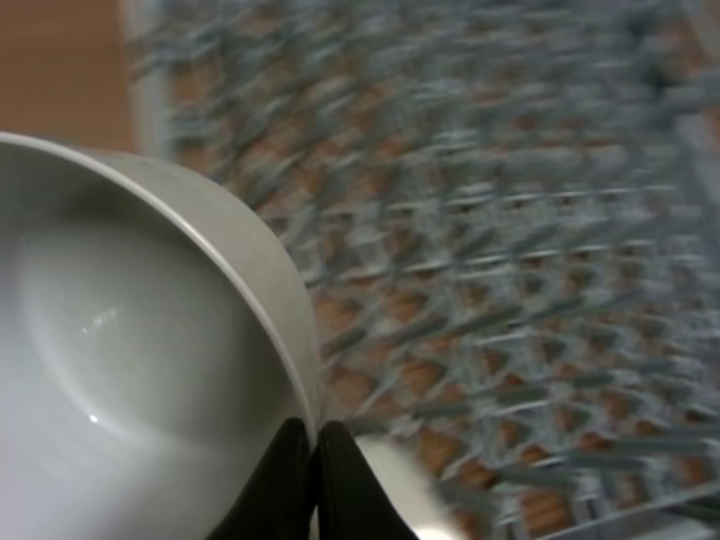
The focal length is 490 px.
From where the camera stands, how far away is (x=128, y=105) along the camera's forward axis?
35.7 centimetres

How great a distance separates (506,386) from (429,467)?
0.085 m

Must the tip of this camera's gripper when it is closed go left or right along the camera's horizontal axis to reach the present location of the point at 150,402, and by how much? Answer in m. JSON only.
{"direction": "left", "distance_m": 0.055}

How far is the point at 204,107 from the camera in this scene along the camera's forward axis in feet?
1.203

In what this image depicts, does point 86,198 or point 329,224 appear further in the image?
point 329,224

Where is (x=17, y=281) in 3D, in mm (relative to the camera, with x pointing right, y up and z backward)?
(-99, -3, -131)

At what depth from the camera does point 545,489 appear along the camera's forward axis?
35.3 cm

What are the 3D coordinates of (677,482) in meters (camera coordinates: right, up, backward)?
(0.232, -0.156, -0.380)

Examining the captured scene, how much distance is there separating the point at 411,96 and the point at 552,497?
0.327 meters

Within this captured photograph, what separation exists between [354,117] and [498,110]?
0.450 ft

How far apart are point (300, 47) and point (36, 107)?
211 millimetres

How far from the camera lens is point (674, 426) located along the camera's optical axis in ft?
1.316

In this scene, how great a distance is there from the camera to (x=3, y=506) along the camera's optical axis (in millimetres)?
124

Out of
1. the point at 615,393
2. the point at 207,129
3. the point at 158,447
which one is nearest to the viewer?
the point at 158,447

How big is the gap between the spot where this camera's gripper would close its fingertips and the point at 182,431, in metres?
0.070

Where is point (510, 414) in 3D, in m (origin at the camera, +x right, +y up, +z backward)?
(0.108, -0.105, -0.365)

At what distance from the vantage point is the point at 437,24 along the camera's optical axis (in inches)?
17.72

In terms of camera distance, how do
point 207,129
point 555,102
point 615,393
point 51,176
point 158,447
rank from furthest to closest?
point 555,102
point 615,393
point 207,129
point 158,447
point 51,176

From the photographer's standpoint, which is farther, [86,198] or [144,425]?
[144,425]

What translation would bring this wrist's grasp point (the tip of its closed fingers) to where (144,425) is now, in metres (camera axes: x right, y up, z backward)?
(-0.058, -0.014, -0.052)

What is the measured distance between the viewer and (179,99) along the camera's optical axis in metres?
0.363

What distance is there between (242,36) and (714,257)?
44.6 cm

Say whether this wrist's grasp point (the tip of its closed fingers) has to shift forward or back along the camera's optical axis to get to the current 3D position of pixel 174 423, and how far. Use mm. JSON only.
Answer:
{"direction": "forward", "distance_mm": 51}

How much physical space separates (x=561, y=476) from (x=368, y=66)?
0.353 metres

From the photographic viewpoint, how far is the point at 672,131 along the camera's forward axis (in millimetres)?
472

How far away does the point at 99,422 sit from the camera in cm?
14.4

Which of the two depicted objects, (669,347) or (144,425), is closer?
(144,425)
